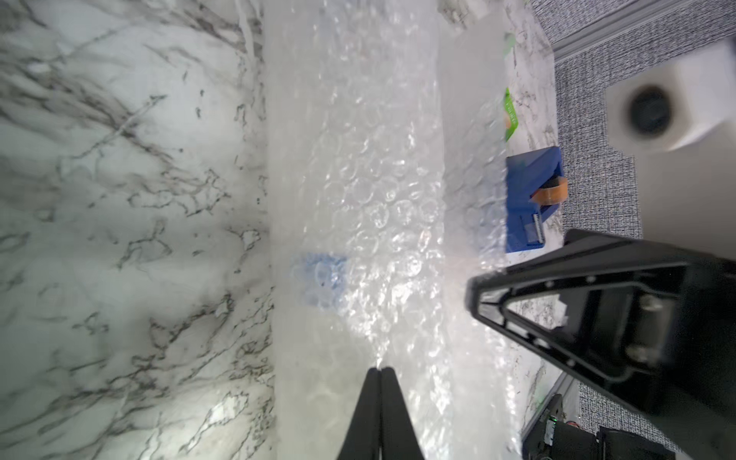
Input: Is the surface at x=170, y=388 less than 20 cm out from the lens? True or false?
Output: true
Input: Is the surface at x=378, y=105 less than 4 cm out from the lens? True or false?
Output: false
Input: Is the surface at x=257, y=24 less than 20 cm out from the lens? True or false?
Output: true
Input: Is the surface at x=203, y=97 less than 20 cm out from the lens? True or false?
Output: true
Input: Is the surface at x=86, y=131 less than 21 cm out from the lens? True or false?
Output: true
